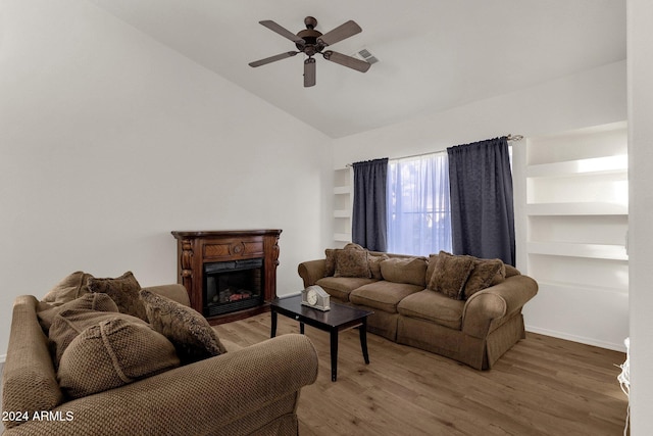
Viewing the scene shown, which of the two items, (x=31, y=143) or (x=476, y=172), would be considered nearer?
(x=31, y=143)

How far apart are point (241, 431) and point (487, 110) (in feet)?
13.6

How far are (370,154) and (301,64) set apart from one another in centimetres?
195

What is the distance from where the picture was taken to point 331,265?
14.7 feet

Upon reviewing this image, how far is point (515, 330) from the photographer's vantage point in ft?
10.5

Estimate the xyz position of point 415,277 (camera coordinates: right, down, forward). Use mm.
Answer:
(1101, 730, 3775)

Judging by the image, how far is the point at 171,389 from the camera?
3.48 ft

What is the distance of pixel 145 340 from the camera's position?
110cm

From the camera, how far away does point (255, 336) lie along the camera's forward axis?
3.53 meters

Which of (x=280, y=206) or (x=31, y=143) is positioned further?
(x=280, y=206)

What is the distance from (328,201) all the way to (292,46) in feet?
9.30

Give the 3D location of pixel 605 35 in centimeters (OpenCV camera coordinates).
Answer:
(246, -161, 270)

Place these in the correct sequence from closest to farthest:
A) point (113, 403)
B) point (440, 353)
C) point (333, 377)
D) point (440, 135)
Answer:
point (113, 403)
point (333, 377)
point (440, 353)
point (440, 135)

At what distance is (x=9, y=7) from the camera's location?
2949 mm

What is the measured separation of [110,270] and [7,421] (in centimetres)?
307

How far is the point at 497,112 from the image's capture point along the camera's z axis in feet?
12.3

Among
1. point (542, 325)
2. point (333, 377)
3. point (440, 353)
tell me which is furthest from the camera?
point (542, 325)

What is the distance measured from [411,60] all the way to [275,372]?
11.1 ft

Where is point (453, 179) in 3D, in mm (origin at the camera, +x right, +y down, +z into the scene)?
(1706, -521, 4113)

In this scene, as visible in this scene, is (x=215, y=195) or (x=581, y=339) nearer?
(x=581, y=339)

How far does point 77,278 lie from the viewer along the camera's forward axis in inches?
86.8

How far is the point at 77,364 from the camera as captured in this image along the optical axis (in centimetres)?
98

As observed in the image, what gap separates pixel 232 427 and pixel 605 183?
420 cm
